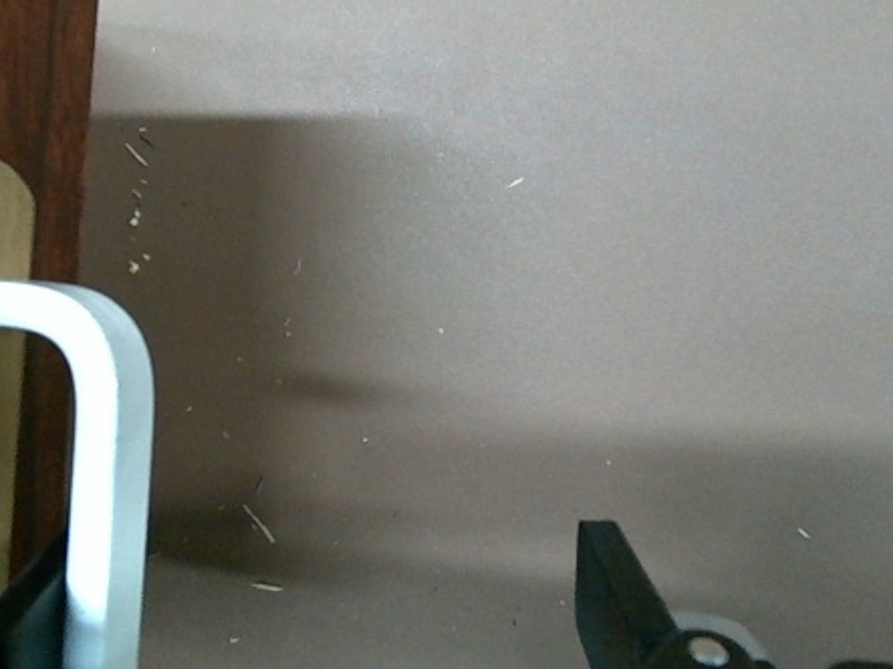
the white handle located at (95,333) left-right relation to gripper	Left
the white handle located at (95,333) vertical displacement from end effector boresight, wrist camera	0.053 m up
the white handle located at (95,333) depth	0.124 m
